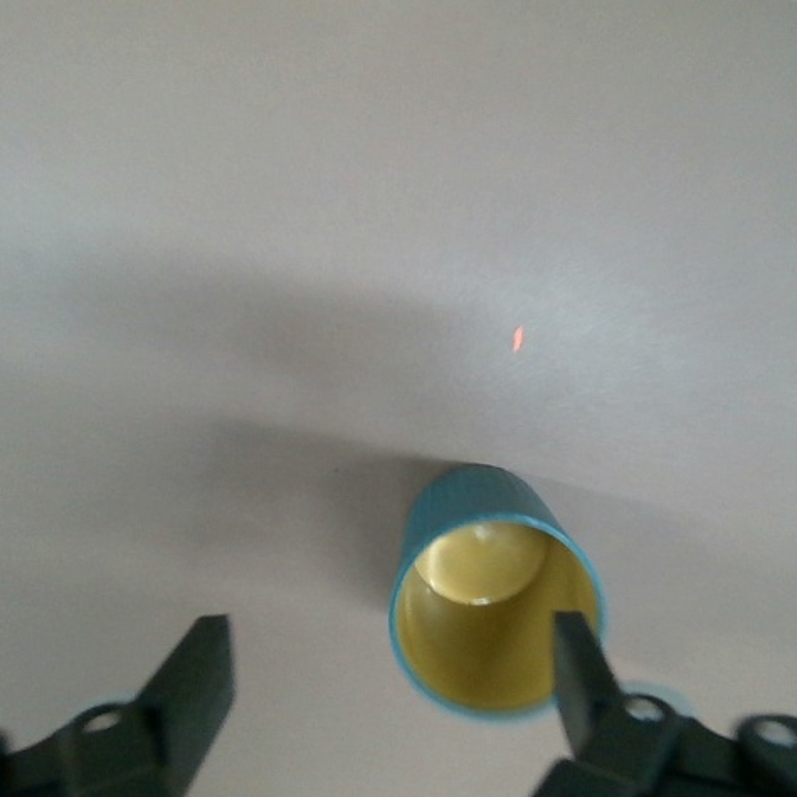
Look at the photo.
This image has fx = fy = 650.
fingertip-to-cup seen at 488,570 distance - 17.0 cm
